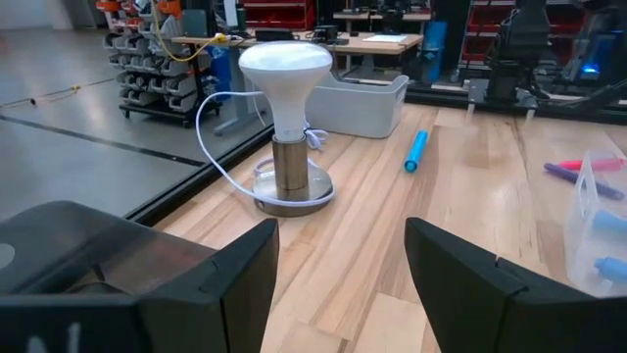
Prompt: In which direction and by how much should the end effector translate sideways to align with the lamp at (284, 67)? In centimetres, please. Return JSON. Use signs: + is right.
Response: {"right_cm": -4.0}

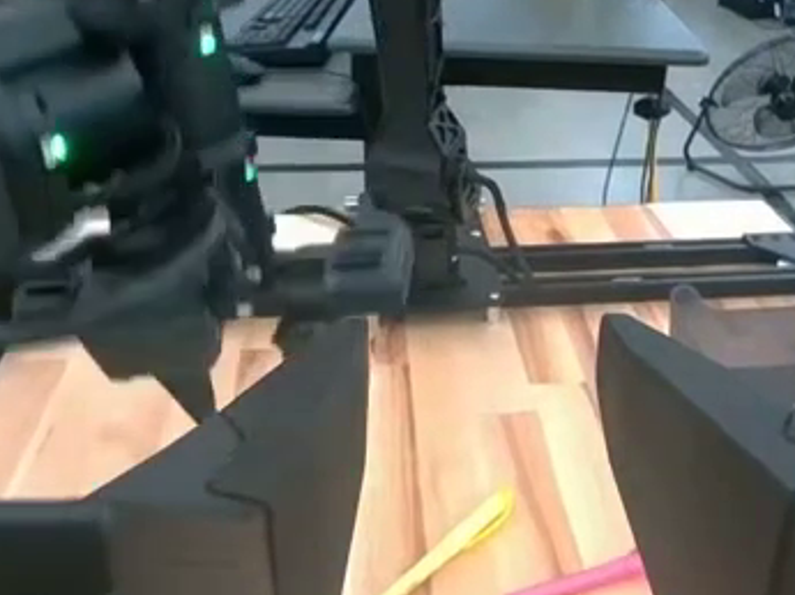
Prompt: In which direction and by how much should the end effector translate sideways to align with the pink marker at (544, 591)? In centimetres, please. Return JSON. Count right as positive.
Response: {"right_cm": 6.2}

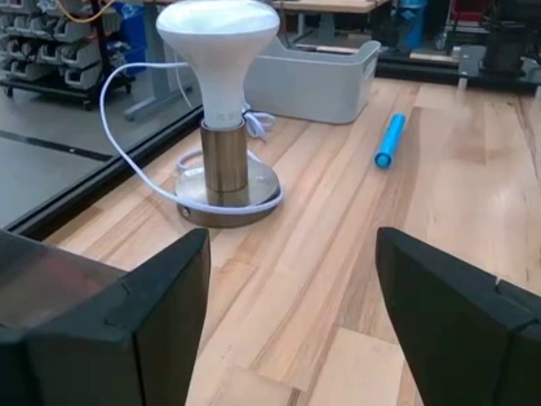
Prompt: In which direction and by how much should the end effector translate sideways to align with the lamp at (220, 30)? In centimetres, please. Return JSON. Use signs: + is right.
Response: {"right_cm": -3.8}

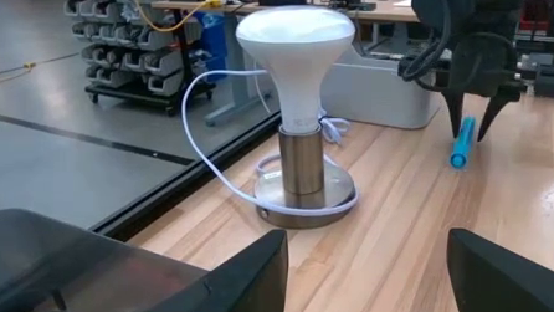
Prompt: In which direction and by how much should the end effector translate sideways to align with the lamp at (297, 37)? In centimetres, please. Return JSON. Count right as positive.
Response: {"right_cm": -3.8}

